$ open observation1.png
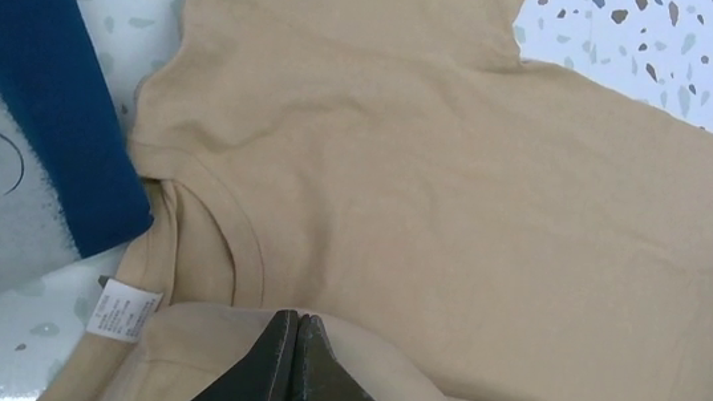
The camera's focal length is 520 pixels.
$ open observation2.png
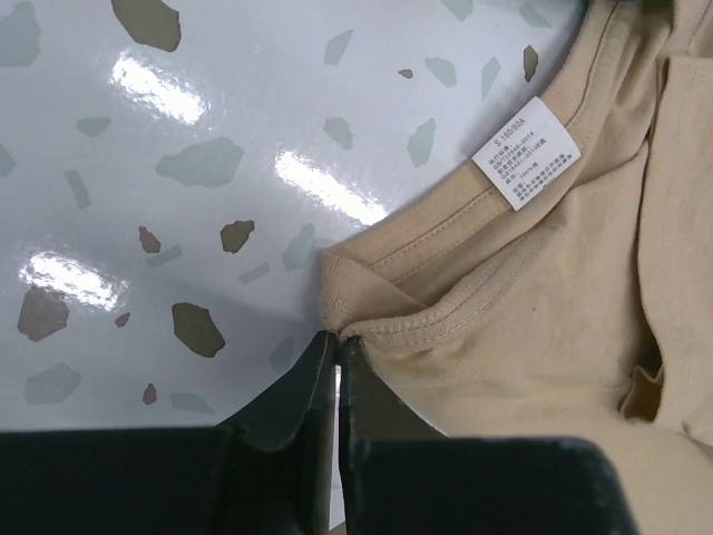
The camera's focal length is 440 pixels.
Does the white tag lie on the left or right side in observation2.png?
Right.
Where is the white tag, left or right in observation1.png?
Left.
